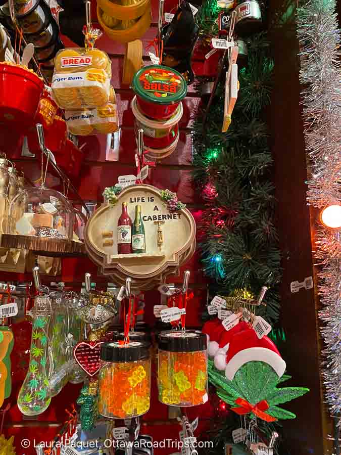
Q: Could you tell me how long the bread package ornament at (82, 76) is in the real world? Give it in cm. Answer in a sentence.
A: The actual length of the bread package ornament at (82, 76) is close to 8 cm.
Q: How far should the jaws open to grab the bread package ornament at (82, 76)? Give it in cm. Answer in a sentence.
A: The bread package ornament at (82, 76) measures 6 cm across.
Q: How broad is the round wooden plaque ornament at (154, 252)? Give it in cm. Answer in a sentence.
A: The real-world width of the round wooden plaque ornament at (154, 252) is close to 12 cm.
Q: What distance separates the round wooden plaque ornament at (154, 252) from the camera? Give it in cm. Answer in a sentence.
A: The estimated depth of the round wooden plaque ornament at (154, 252) from the camera is 52 cm.
